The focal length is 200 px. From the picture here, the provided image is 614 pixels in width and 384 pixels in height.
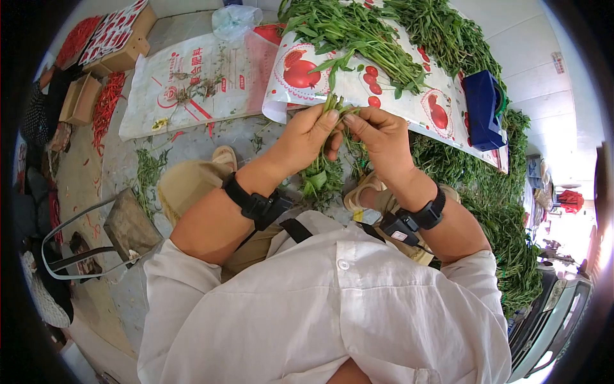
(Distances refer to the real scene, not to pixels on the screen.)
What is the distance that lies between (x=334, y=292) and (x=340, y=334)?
4.7 centimetres

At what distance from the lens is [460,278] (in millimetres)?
198

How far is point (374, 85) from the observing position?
11.82 inches

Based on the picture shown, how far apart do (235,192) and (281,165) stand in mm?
67

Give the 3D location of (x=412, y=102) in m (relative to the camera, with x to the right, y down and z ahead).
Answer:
(0.199, -0.176, 0.318)

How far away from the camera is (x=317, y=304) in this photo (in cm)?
16.3

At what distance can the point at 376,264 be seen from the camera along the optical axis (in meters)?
0.21

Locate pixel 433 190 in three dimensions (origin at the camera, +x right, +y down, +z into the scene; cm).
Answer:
(16.4, -0.1, 22.5)

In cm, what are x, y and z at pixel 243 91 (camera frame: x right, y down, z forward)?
(-28.8, -42.5, 72.3)

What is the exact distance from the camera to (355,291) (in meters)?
0.17

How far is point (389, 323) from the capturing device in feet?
0.47

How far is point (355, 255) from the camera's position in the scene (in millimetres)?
220

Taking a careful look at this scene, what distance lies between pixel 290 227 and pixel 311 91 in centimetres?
26.1

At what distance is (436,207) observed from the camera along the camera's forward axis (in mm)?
225

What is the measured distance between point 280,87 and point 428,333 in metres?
0.37

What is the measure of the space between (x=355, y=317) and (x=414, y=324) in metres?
0.06

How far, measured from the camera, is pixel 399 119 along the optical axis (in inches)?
8.37

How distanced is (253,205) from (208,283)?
0.12m
